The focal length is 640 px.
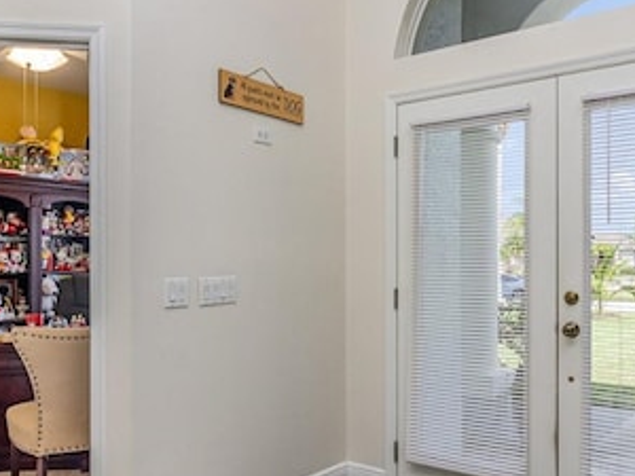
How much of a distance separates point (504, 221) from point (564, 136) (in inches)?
18.4

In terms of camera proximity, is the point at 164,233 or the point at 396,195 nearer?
the point at 164,233

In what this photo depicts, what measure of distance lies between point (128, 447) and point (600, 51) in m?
2.58

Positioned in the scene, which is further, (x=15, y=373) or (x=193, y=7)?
(x=15, y=373)

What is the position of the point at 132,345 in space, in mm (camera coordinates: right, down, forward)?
(-732, 433, 2545)

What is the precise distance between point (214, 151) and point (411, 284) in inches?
48.3

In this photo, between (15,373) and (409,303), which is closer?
(409,303)

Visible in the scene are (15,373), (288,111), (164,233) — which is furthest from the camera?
(15,373)

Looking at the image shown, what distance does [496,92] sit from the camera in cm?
307

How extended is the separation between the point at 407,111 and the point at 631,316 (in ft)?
4.94

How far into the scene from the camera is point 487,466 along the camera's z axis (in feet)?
9.92

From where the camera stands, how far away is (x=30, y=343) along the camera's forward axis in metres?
3.12

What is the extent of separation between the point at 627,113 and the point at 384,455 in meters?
2.10

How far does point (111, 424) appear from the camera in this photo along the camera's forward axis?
2.53m

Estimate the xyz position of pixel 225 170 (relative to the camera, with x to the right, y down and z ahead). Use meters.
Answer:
(-0.42, -0.30, 2.95)

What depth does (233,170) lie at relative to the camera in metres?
2.99

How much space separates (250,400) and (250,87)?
149 cm

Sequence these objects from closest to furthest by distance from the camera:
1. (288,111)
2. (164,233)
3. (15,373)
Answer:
(164,233) → (288,111) → (15,373)

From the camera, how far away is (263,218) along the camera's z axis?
314 cm

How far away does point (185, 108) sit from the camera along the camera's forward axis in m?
2.79

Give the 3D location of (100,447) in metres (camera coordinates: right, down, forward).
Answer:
(-0.86, 0.83, 2.52)

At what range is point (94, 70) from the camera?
259 centimetres

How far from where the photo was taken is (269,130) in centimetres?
318
